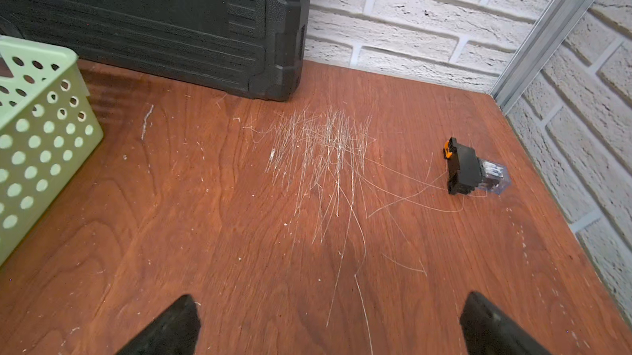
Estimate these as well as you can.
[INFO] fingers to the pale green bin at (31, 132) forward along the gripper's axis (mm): 112
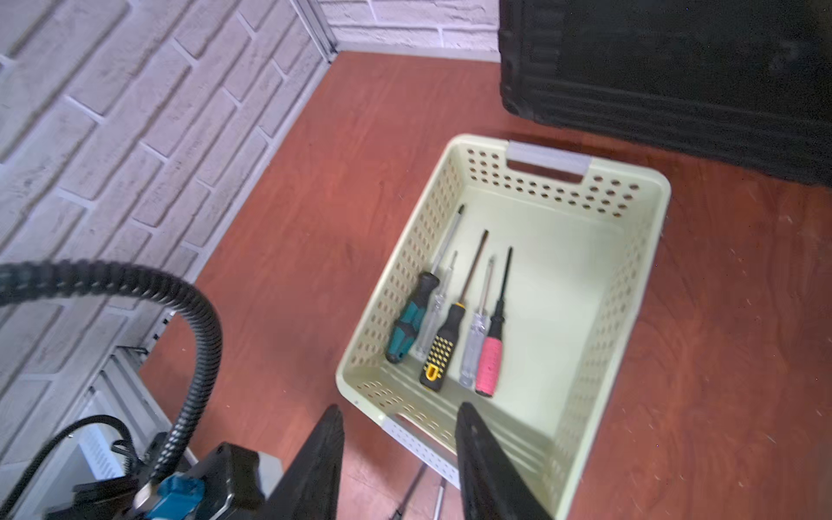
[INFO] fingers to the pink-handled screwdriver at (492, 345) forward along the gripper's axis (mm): 179
